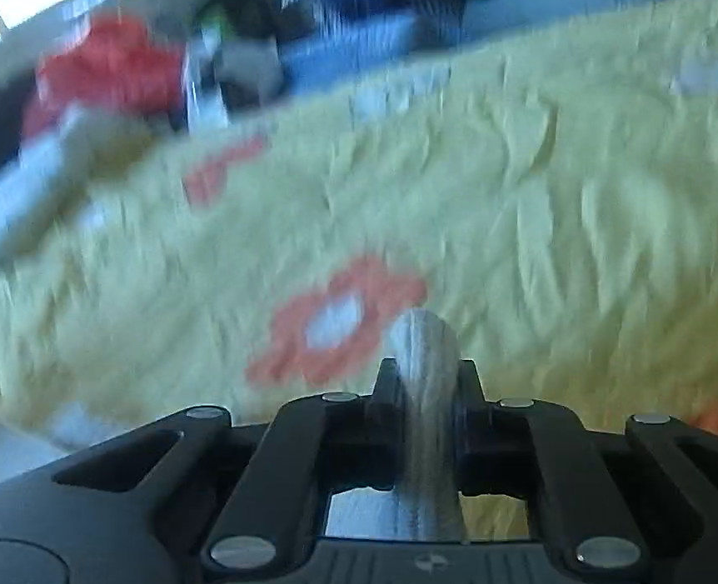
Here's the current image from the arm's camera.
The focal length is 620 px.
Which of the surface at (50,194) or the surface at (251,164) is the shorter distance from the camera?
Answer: surface at (251,164)
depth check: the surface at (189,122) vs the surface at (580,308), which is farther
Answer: surface at (189,122)
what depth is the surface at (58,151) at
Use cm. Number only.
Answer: 73.1
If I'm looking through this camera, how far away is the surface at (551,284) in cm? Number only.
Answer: 26.2
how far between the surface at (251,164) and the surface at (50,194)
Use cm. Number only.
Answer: 32.8
